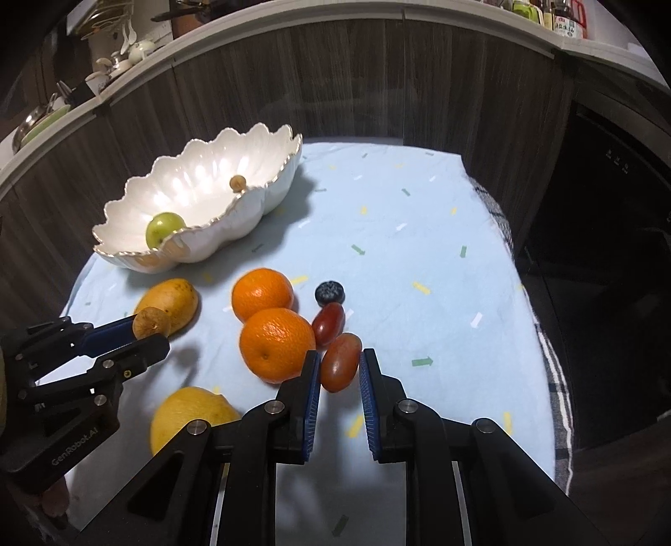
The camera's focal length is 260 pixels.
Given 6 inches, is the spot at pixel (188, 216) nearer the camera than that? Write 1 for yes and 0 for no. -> 0
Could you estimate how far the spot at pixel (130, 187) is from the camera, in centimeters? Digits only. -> 27.2
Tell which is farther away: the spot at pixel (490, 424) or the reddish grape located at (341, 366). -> reddish grape located at (341, 366)
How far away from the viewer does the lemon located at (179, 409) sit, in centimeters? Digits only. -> 10.1
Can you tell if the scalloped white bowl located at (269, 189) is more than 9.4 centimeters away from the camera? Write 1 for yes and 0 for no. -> 1
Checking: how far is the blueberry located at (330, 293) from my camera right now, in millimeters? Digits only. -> 187
